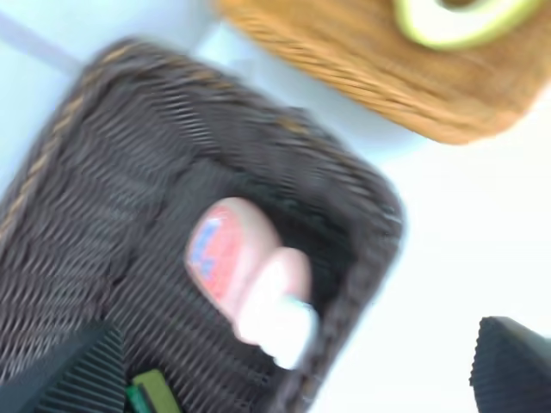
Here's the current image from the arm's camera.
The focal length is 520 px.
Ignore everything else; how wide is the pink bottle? About 5.1 centimetres
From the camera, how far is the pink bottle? About 26.7 centimetres
